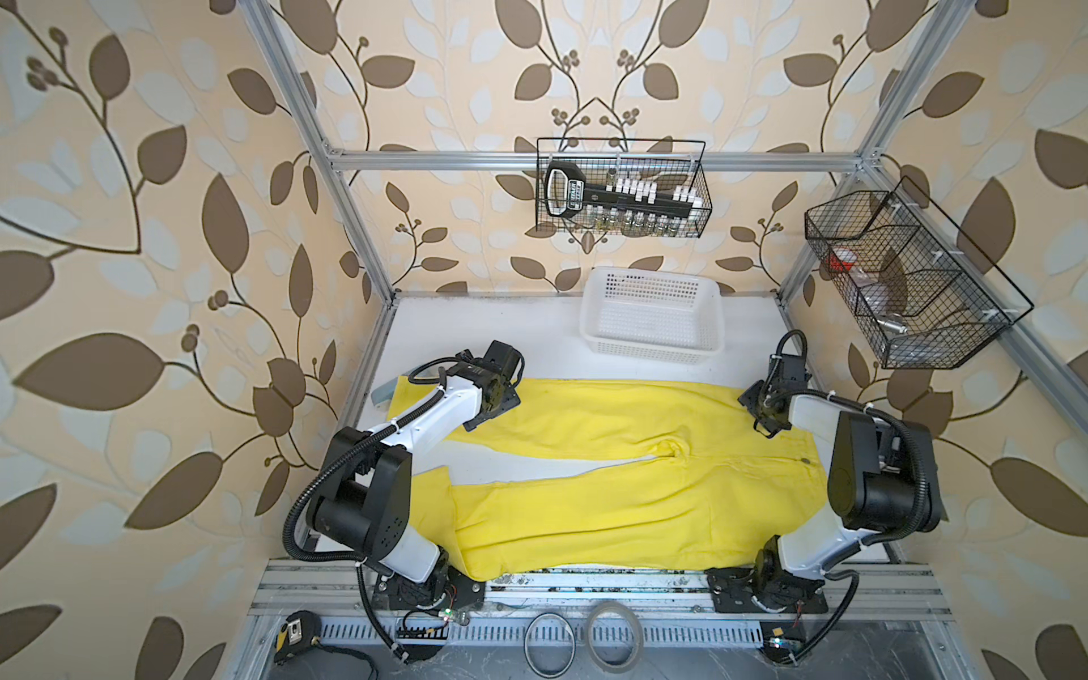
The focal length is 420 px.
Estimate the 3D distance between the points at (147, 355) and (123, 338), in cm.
3.9
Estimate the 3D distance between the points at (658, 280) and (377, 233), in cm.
76.6
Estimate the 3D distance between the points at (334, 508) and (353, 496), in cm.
2.1
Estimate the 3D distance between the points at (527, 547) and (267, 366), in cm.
59.5
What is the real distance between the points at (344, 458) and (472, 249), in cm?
79.9
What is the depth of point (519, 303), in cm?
121.7
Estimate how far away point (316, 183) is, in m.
0.936
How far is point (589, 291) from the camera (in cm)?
110.7
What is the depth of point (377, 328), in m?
1.216
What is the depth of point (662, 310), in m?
1.182
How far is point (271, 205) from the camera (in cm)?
78.7
